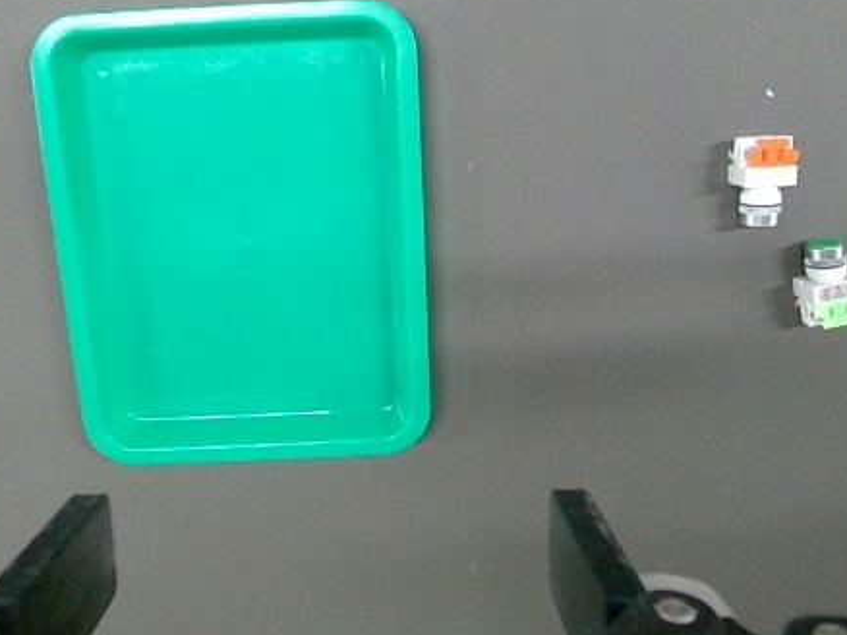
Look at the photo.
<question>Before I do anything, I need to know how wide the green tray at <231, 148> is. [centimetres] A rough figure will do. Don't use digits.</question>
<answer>twenty-six centimetres</answer>
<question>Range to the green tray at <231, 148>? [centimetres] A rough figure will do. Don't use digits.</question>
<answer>fifty-five centimetres</answer>
